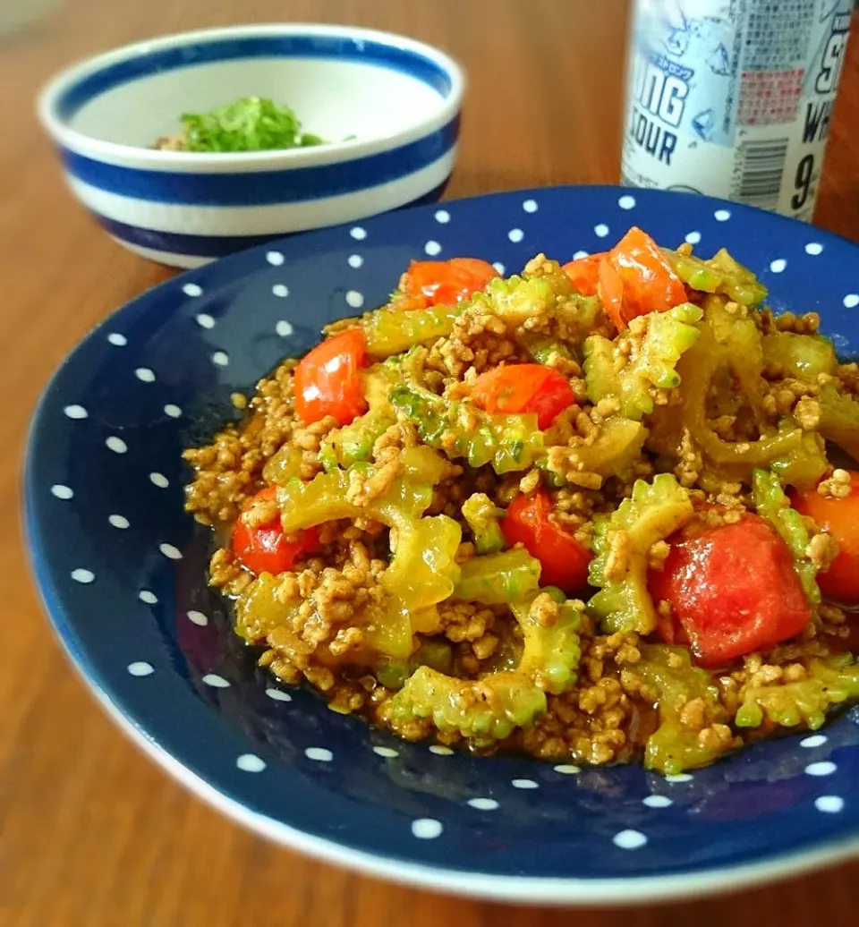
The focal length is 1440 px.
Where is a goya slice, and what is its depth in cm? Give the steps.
Position in the image: (635, 546)
Edge pixels: (606, 632), (661, 473)
Size in the image = sqrt((661 - 606)^2 + (632 - 473)^2) = 168 px
Actual size ≈ 3.5 cm
Distance from the camera = focal length * actual size / size in the image = 1440 * 3.5 / 168 = 30.0 cm
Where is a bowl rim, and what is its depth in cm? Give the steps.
Position in the image: (243, 159)
Edge pixels: (40, 114), (463, 93)
Size in the image = sqrt((463 - 40)^2 + (114 - 93)^2) = 424 px
Actual size ≈ 11.9 cm
Distance from the camera = focal length * actual size / size in the image = 1440 * 11.9 / 424 = 40.4 cm
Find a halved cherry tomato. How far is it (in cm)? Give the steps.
Position in the image: (730, 590)
Edge pixels: (650, 576), (808, 604)
Size in the image = sqrt((808 - 650)^2 + (604 - 576)^2) = 160 px
Actual size ≈ 3.3 cm
Distance from the camera = focal length * actual size / size in the image = 1440 * 3.3 / 160 = 29.7 cm
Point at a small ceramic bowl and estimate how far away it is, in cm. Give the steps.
Position in the image: (254, 183)
Edge pixels: (61, 154), (458, 113)
Size in the image = sqrt((458 - 61)^2 + (154 - 113)^2) = 399 px
Actual size ≈ 11.7 cm
Distance from the camera = focal length * actual size / size in the image = 1440 * 11.7 / 399 = 42.2 cm
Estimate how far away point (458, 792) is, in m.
0.277
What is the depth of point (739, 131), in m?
0.381
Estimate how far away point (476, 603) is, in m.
0.306
